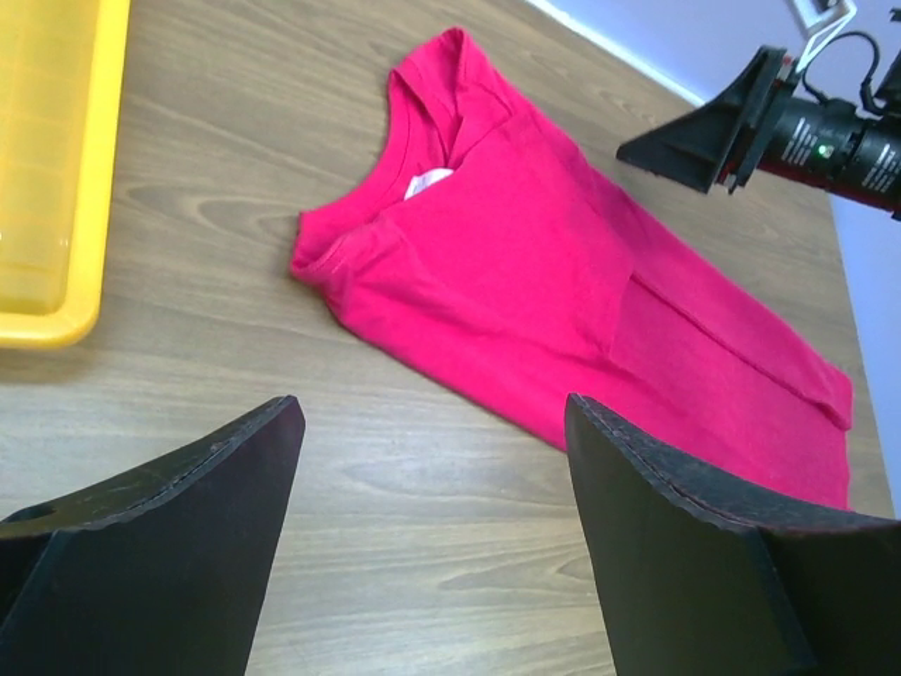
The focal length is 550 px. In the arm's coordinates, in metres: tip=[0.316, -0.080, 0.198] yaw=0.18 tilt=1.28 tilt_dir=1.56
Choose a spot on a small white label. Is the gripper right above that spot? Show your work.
Small white label: at (420, 182)
Going straight down, the gripper lands at: (263, 473)
Error right in the image ≈ 0.085 m
Error up in the image ≈ 0.210 m
Image right, in the arm's axes = (cos(yaw), sin(yaw)) = (cos(0.18), sin(0.18)) = (0.984, 0.179)
Image up, in the arm's axes = (-sin(yaw), cos(yaw)) = (-0.179, 0.984)
Move = error right * image right + error up * image up = 0.085 * (0.984, 0.179) + 0.210 * (-0.179, 0.984) = (0.046, 0.222) m
Target = tip + move = (0.316, -0.080) + (0.046, 0.222) = (0.362, 0.142) m
Length of the move = sqrt(0.046^2 + 0.222^2) = 0.227 m
Lined up (within 0.02 m)? 0.227 >= 0.02, so no
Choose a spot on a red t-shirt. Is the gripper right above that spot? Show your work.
Red t-shirt: at (517, 280)
Going straight down, the gripper lands at: (263, 473)
Error right in the image ≈ 0.175 m
Error up in the image ≈ 0.155 m
Image right, in the arm's axes = (cos(yaw), sin(yaw)) = (cos(0.18), sin(0.18)) = (0.984, 0.179)
Image up, in the arm's axes = (-sin(yaw), cos(yaw)) = (-0.179, 0.984)
Move = error right * image right + error up * image up = 0.175 * (0.984, 0.179) + 0.155 * (-0.179, 0.984) = (0.144, 0.184) m
Target = tip + move = (0.316, -0.080) + (0.144, 0.184) = (0.460, 0.104) m
Length of the move = sqrt(0.144^2 + 0.184^2) = 0.234 m
Lined up (within 0.02 m)? 0.234 >= 0.02, so no
